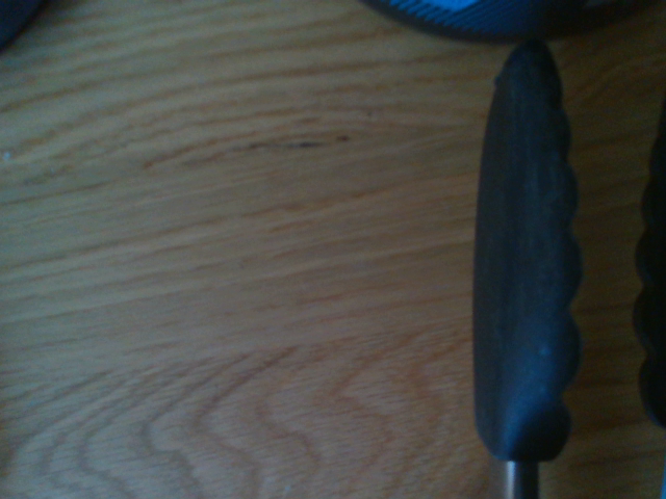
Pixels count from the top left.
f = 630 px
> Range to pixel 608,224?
16.1 centimetres.
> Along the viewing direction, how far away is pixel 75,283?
16.5 centimetres.
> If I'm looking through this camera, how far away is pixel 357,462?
16.2 centimetres.
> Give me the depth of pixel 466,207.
16.2 centimetres.
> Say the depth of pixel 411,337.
16.2 centimetres.
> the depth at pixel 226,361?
16.3 centimetres.
